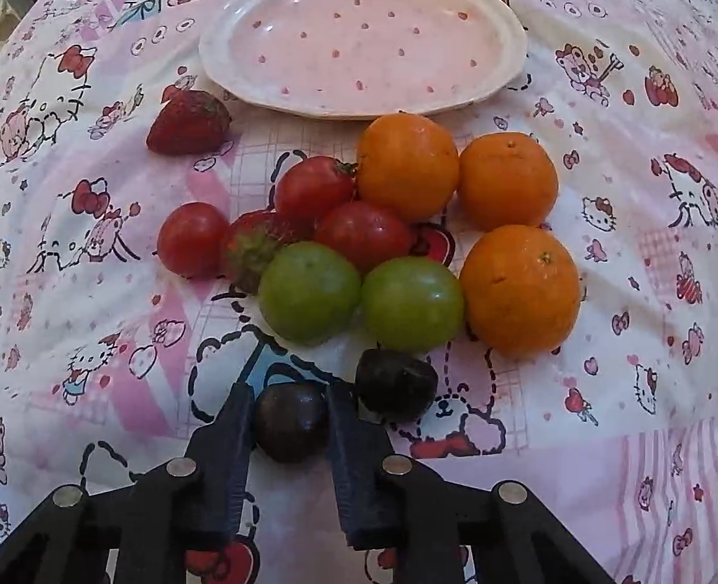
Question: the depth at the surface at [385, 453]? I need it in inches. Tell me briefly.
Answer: 3.5 inches or so.

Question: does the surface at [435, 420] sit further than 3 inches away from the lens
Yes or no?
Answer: yes

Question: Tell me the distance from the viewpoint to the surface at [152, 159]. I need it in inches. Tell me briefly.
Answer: 6.9 inches, roughly.

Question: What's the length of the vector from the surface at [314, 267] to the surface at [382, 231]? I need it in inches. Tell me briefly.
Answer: approx 1.3 inches

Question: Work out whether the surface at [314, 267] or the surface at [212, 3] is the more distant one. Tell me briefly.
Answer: The surface at [212, 3].

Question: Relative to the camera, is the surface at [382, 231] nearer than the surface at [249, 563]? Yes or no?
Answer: no

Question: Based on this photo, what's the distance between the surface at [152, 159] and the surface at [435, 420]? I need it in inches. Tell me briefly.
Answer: Looks like 7.3 inches.

